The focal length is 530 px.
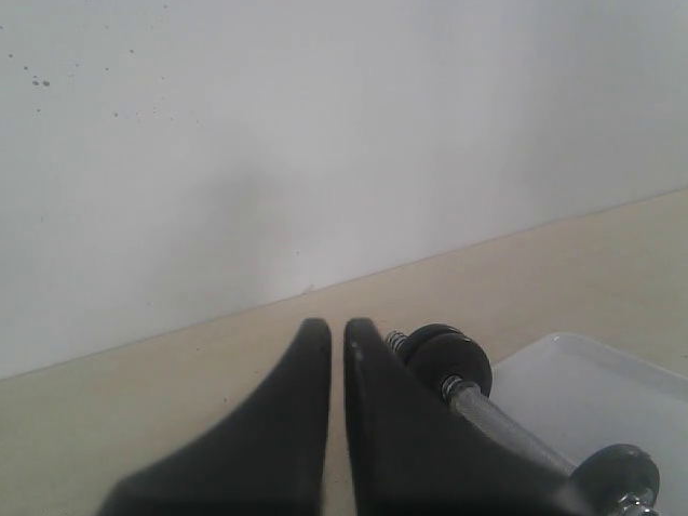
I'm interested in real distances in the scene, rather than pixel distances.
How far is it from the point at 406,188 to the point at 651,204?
530mm

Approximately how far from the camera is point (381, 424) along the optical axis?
78 millimetres

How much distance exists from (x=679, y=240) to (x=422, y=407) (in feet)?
2.974

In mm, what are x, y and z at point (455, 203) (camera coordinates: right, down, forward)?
(170, -83, 811)

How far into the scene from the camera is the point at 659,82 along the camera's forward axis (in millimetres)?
893

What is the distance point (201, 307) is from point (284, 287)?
11.3 centimetres

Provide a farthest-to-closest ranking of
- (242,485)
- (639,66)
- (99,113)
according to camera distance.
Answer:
(639,66)
(99,113)
(242,485)

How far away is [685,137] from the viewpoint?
984 millimetres

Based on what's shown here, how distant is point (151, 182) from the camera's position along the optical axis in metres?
0.612

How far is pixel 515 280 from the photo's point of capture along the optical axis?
739mm

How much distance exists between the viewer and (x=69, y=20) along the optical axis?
1.738 feet

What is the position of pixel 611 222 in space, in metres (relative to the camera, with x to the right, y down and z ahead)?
(0.460, -0.062, 0.922)

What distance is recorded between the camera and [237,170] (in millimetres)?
649

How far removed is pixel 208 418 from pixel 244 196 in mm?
271

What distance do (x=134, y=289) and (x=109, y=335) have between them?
0.212ft

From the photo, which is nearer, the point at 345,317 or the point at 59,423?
the point at 59,423

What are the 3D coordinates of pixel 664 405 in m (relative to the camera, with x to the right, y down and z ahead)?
(0.290, 0.132, 0.494)

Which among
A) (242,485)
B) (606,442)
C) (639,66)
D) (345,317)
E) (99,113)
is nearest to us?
(242,485)

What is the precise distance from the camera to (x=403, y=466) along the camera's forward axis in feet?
0.225

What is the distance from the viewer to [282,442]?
0.242ft

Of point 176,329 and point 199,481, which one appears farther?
point 176,329

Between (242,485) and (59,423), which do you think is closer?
(242,485)

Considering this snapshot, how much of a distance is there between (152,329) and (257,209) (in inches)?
7.82
